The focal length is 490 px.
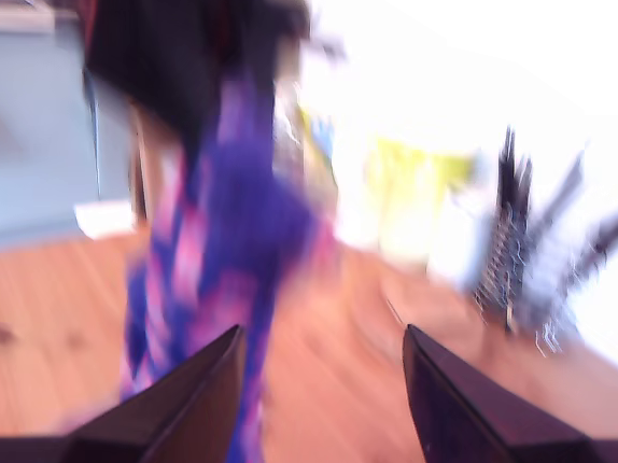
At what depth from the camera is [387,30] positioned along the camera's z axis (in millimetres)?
839

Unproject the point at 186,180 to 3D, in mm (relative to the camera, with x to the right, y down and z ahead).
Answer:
(-44, -19, 178)

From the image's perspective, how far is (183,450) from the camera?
0.287 feet

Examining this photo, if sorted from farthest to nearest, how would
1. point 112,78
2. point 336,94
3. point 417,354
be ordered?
point 336,94, point 112,78, point 417,354

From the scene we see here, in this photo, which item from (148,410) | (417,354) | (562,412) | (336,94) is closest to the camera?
(148,410)

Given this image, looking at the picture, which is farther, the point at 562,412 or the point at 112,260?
the point at 112,260

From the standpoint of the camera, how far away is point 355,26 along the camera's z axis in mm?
885

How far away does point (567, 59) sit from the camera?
64.3 centimetres

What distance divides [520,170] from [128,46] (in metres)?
0.61

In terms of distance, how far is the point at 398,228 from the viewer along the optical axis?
84.0 centimetres

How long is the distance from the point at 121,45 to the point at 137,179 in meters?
0.85

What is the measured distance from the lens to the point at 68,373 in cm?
55.1

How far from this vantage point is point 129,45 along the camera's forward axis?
17.2 centimetres

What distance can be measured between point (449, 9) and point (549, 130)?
0.802 feet

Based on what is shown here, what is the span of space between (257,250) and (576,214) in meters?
0.63

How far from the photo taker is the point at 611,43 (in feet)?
1.97

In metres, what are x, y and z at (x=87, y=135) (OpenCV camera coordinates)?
(-0.904, -0.394, 2.021)

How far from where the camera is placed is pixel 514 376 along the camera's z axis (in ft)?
2.10

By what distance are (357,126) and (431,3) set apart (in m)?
0.22

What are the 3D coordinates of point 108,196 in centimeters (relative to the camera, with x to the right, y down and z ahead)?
(-88.7, -15.4, 217.8)

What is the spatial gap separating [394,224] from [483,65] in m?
0.29

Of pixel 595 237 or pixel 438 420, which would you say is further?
pixel 595 237

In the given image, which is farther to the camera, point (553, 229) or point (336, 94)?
point (336, 94)
